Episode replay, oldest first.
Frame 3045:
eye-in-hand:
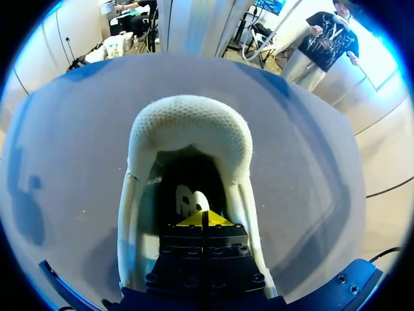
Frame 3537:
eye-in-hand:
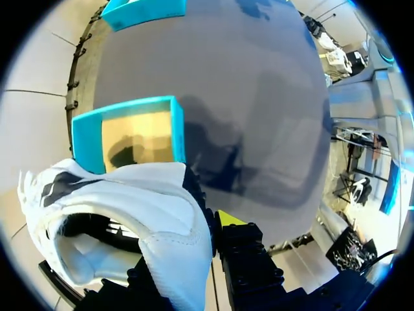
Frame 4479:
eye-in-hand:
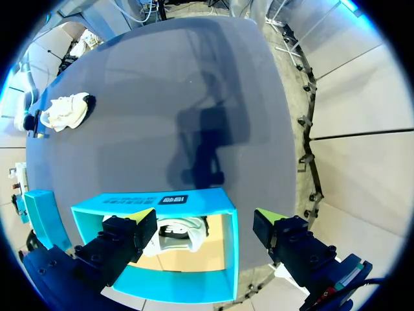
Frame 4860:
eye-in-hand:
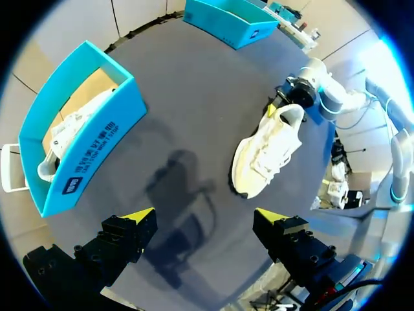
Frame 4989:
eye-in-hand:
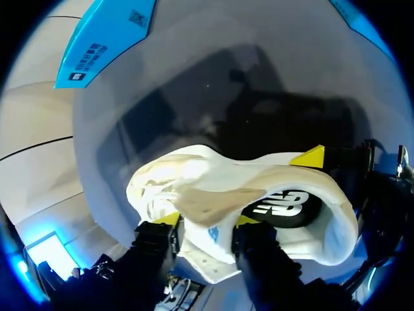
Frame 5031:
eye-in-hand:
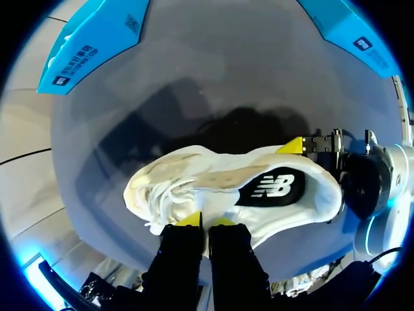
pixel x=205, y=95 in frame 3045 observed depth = 19.4 cm
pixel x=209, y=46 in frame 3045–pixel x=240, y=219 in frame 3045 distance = 63.6 cm
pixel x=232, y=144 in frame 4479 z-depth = 33.8 cm
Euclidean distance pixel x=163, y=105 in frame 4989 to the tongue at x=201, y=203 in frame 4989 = 17.0 cm
